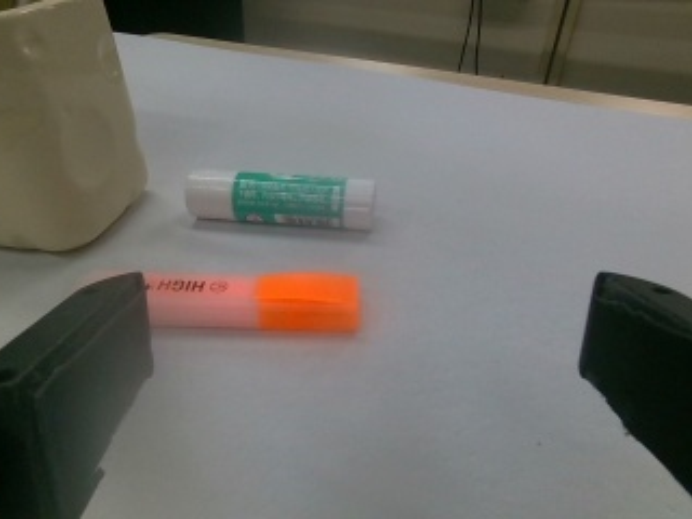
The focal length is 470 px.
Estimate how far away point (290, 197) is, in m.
0.231
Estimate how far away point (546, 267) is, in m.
0.216
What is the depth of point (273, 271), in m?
0.218
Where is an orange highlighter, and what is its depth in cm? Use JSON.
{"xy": [297, 301], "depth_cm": 18.2}
